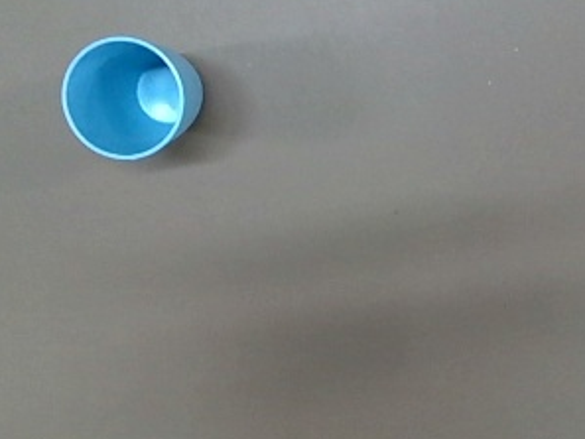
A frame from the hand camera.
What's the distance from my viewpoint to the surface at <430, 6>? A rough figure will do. ~54 centimetres
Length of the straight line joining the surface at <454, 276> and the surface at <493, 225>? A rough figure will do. ~5 centimetres
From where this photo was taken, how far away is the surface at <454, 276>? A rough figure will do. ~59 centimetres
